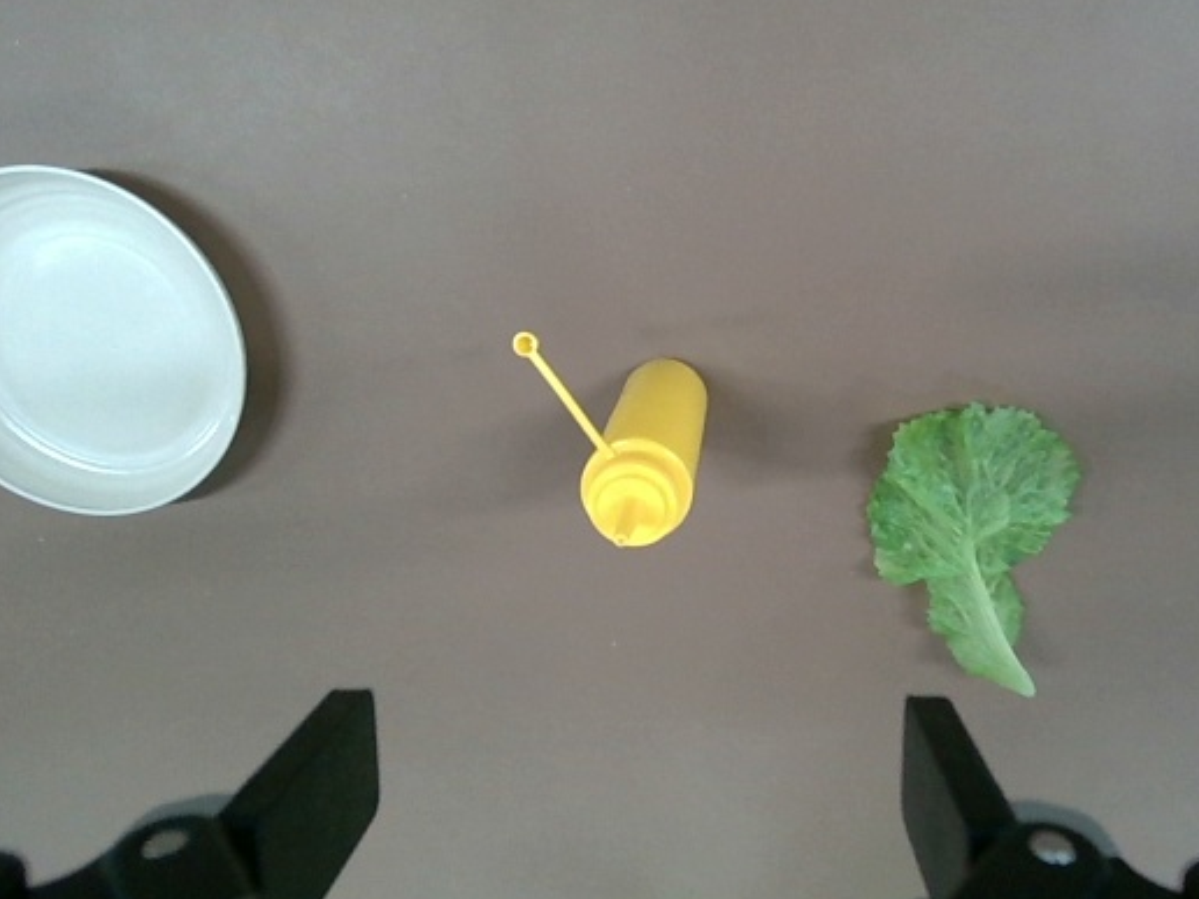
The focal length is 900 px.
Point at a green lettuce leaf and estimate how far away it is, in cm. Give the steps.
Position in the image: (972, 491)
Endpoints: (943, 634), (990, 406)
Size in the image = √((990 − 943)² + (634 − 406)²) = 233 px
Real size ≈ 13.5 cm
Depth = focal length × real size / size in the image = 900 × 13.5 / 233 = 52.1 cm
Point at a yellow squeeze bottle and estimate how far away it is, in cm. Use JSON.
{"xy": [637, 488], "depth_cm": 36.3}
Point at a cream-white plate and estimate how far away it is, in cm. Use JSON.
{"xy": [101, 337], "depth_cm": 51.1}
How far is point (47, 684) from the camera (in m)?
0.585
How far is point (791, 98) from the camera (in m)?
0.460
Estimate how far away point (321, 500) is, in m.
0.538
